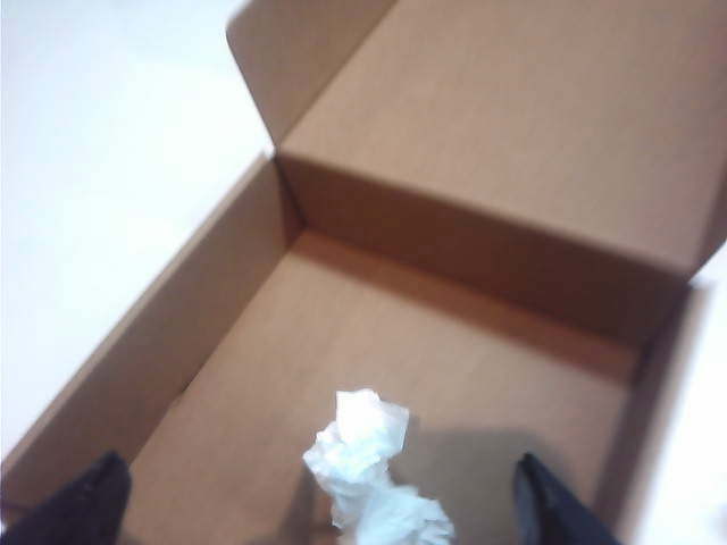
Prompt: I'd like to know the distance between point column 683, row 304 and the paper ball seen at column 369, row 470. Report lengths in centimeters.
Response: 13.2 centimeters

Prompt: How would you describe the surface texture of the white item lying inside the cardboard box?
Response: Crumpled and wrinkled

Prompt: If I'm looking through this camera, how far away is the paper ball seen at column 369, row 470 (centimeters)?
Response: 19.0 centimeters

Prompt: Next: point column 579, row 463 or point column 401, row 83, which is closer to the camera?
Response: Point column 579, row 463

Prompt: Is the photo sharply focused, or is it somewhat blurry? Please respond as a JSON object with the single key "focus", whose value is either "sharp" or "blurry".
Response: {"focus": "blurry"}

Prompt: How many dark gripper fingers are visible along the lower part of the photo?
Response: Two

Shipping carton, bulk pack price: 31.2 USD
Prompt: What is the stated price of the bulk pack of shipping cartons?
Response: 31.2 USD

